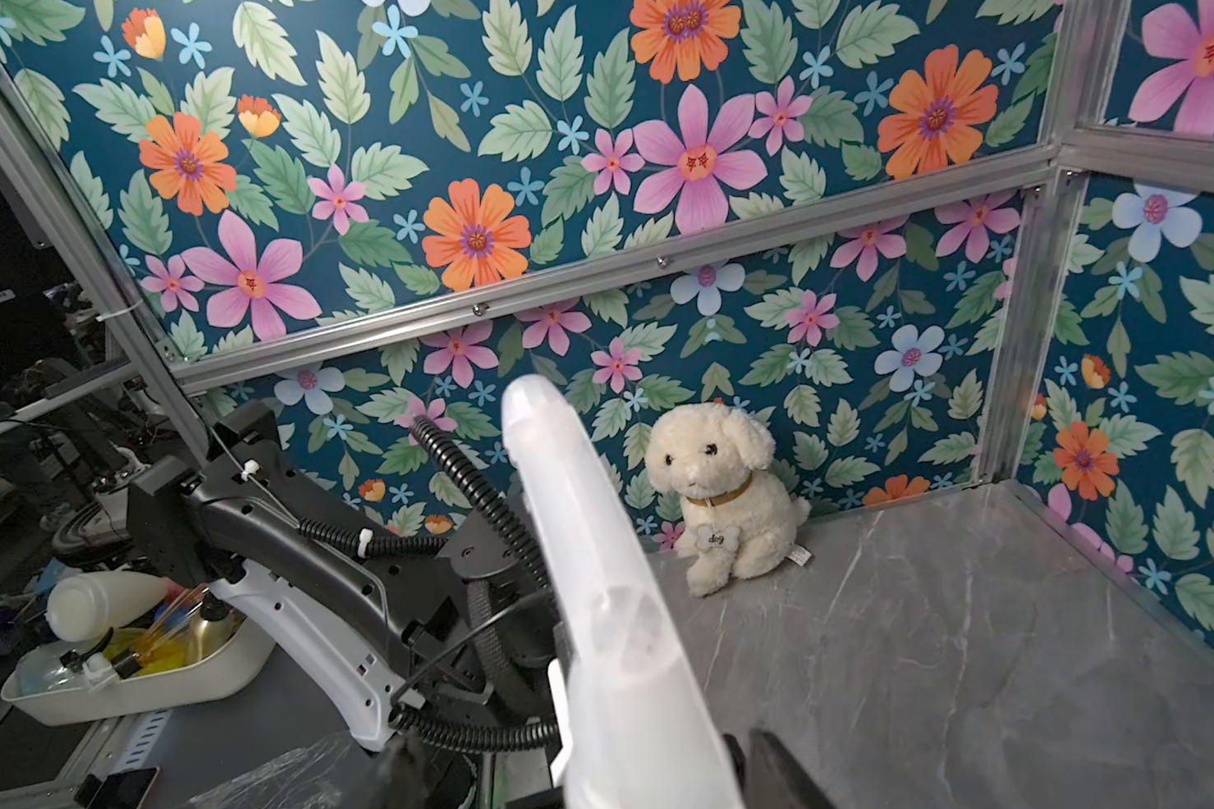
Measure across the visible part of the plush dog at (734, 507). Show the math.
Actual size ≈ 21.8 cm
Edge pixels: (697, 404), (759, 574)
Apparent size = sqrt((759 - 697)^2 + (574 - 404)^2) = 181 px
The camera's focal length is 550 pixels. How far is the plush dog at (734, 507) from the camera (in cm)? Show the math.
Distance from the camera = focal length * actual size / apparent size = 550 * 21.8 / 181 = 66.2 cm
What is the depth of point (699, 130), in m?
0.564
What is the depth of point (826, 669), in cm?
60.6
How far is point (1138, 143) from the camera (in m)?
0.496
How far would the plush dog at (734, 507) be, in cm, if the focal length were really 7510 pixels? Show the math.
Distance from the camera = focal length * actual size / apparent size = 7510 * 21.8 / 181 = 904.5 cm
